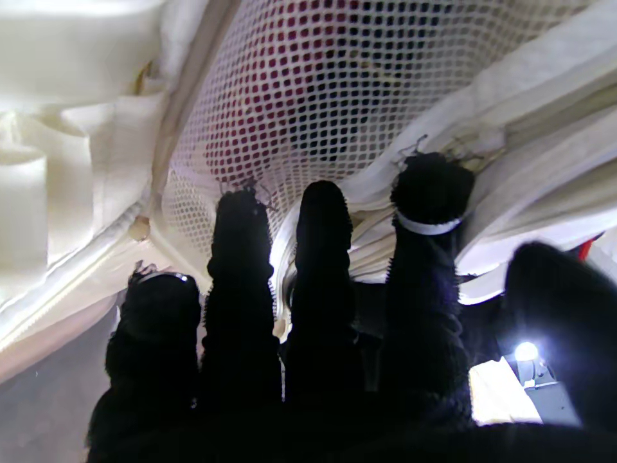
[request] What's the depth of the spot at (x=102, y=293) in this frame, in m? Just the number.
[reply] 0.485
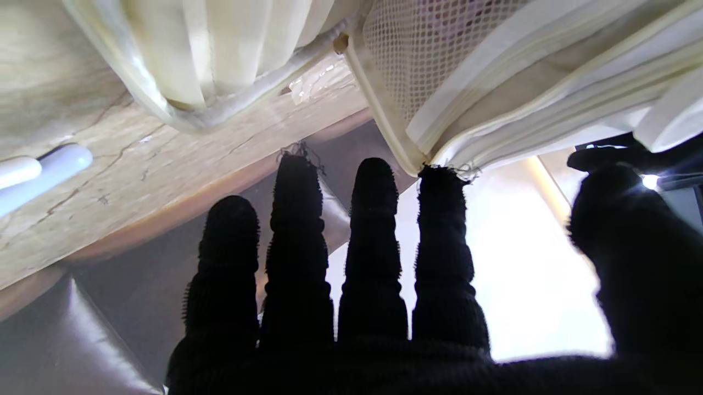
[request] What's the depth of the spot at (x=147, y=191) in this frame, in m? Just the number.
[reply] 0.335
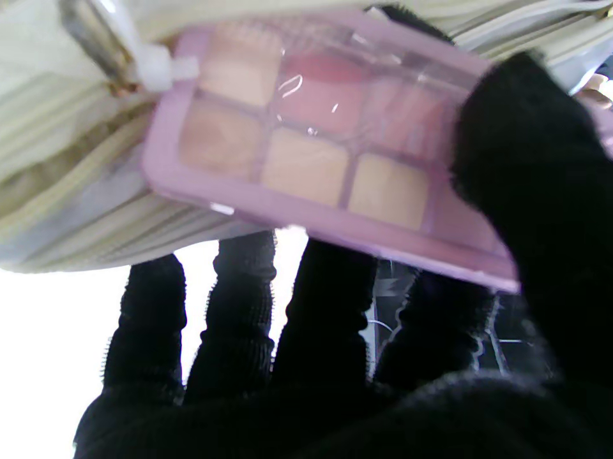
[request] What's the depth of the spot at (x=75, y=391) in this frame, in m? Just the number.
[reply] 0.422
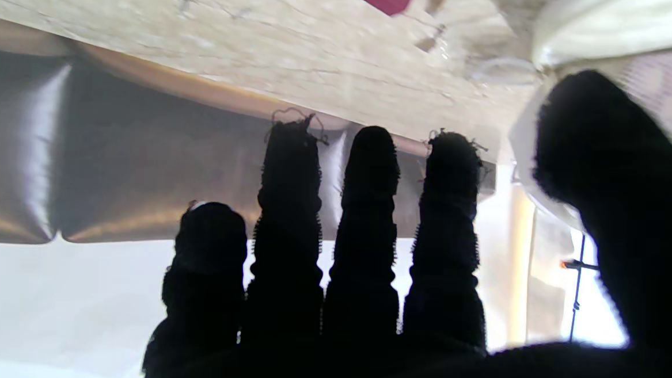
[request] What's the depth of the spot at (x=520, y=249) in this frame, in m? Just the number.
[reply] 1.040
